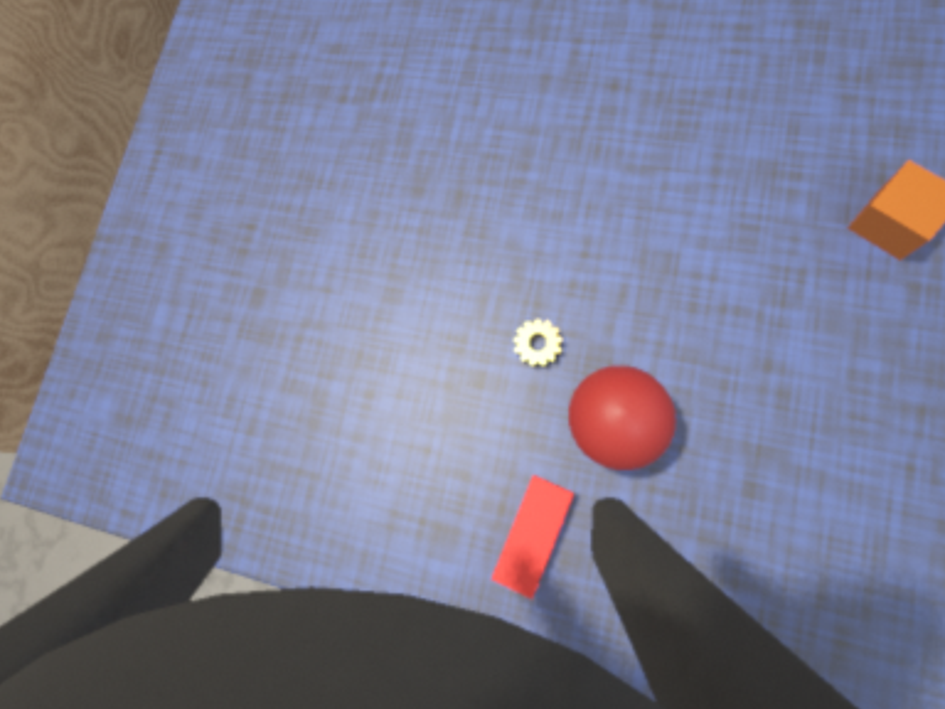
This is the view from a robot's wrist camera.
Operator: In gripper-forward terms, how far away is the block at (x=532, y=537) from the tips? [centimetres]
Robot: Roughly 16.0 cm ahead of the tips.
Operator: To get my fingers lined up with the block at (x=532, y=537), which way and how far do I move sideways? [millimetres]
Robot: 50 mm right or so.
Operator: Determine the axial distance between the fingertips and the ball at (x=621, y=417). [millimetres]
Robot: Looks like 137 mm.
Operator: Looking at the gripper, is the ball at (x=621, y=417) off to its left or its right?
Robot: Right.
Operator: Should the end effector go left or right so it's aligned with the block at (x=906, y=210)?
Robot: Pretty sure it's right.
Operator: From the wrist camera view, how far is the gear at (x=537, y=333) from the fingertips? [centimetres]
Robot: Estimated at 21.0 cm.
